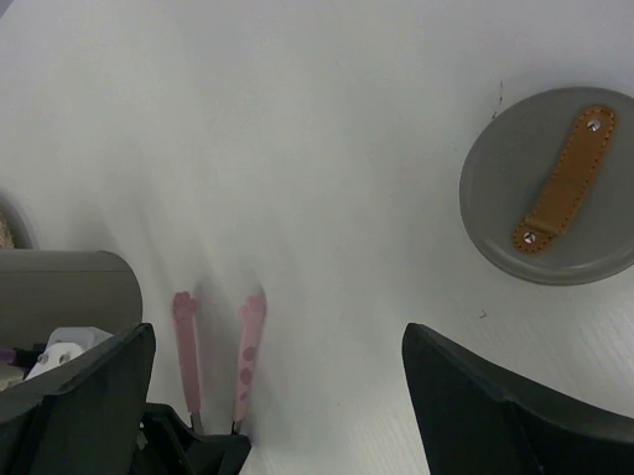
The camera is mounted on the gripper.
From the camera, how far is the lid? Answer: 9.7 inches
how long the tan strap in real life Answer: 3.2 inches
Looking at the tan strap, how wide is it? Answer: 0.8 inches
